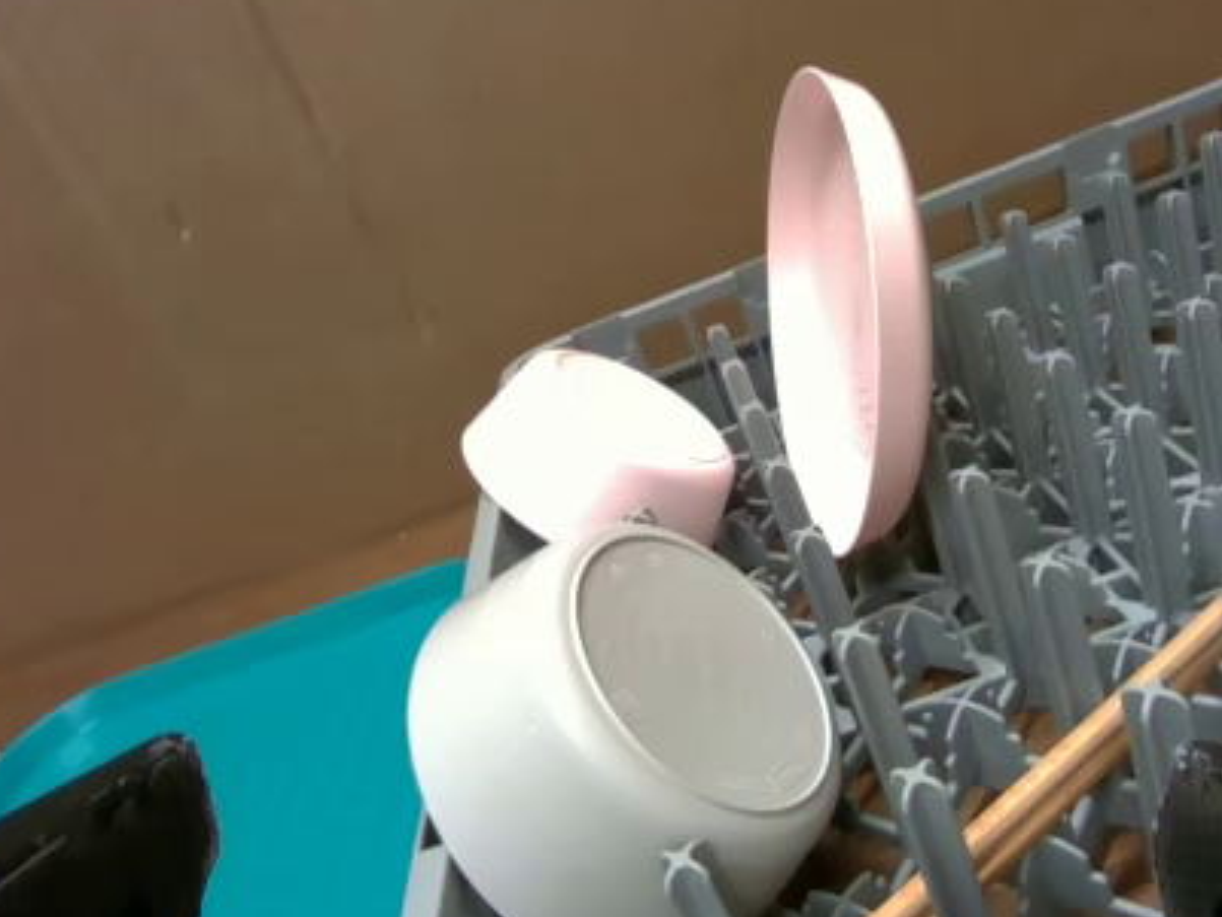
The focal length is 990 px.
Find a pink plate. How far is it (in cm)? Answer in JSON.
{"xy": [836, 293], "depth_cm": 43.1}
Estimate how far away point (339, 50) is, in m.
0.537
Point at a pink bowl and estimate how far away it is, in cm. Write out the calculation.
Pixel: (598, 452)
Opposite edges: (488, 404), (717, 519)
Apparent size = sqrt((717 - 488)**2 + (519 - 404)**2) = 256 px
True size ~ 10.6 cm
Distance from the camera = focal length * true size / apparent size = 990 * 10.6 / 256 = 41.0 cm
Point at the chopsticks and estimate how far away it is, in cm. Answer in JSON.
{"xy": [1177, 659], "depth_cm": 26.5}
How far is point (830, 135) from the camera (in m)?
0.385
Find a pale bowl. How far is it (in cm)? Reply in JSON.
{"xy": [626, 708], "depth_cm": 22.5}
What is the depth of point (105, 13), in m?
0.524
